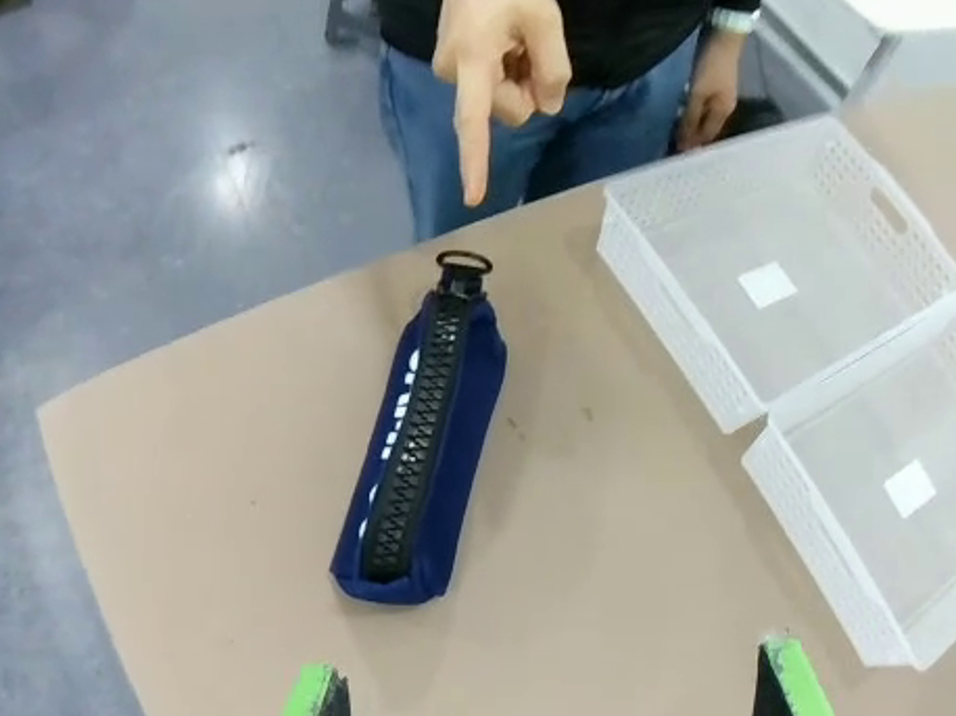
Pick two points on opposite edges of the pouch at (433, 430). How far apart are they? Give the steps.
Real span: about 7.6 cm
Opposite edges: (376, 415), (483, 444)
Span in pixels = sqrt((483 - 376)^2 + (444 - 415)^2) = 111 px
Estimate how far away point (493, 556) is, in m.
0.506
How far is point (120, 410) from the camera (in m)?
0.508
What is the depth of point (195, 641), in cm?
45.4
